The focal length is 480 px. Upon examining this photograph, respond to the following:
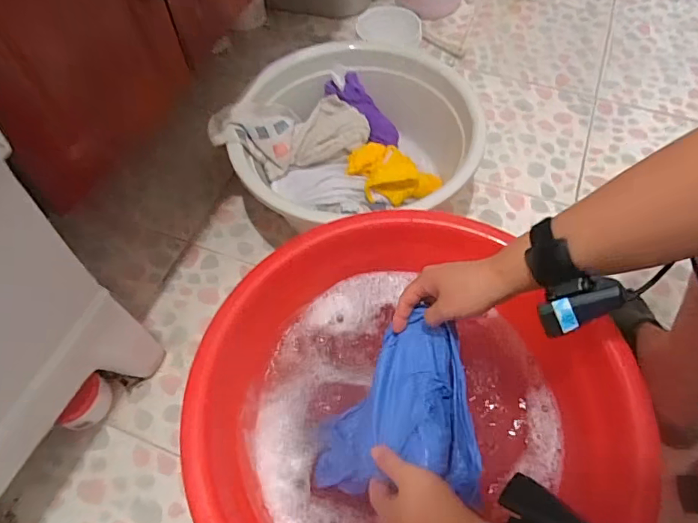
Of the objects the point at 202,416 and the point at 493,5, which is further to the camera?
the point at 493,5

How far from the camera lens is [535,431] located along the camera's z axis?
0.576 metres

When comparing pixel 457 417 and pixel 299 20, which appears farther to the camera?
pixel 299 20

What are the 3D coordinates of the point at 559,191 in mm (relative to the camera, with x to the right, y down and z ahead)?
(365, -123, 827)

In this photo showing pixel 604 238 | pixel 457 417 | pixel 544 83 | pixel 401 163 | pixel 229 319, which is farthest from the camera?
pixel 544 83

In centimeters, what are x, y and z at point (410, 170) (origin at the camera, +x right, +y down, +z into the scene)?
(9.7, -14.7, 76.2)

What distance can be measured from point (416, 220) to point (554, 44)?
2.146 ft

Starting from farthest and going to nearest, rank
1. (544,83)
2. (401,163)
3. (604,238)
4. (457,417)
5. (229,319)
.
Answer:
(544,83) → (401,163) → (229,319) → (457,417) → (604,238)

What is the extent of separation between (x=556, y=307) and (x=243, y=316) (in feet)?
1.185

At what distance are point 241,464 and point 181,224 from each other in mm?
448

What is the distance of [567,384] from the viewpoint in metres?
0.541

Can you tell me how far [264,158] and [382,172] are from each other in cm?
19.2

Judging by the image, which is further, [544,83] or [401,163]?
[544,83]

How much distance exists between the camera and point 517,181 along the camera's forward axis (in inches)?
33.20

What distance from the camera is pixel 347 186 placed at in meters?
0.776

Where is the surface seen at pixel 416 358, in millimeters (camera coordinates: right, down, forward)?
(72, 103, 510)

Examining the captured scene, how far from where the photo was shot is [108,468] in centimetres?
63.0

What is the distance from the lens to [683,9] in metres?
1.038

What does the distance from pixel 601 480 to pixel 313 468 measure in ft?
1.016

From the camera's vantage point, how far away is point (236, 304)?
58.9 cm

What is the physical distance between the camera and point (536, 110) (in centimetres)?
92.6

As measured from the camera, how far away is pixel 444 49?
3.308 ft

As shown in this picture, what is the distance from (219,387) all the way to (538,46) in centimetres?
93.0
